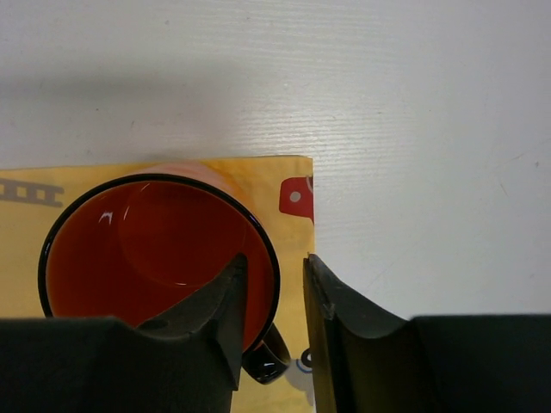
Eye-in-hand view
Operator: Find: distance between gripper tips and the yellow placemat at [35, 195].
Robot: ~14.2cm
